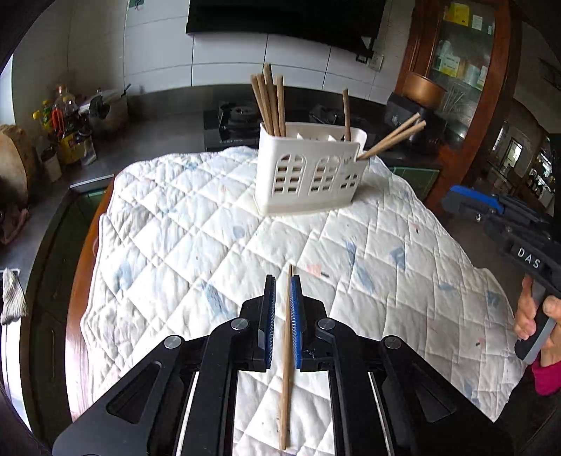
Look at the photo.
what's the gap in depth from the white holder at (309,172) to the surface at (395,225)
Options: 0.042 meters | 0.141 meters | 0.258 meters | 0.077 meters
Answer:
0.077 meters
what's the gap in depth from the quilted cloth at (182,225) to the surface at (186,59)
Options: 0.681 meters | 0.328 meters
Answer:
0.328 meters
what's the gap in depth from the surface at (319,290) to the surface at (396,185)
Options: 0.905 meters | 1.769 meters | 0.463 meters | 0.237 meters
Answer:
0.237 meters
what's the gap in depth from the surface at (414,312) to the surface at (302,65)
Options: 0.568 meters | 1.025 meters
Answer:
0.568 meters
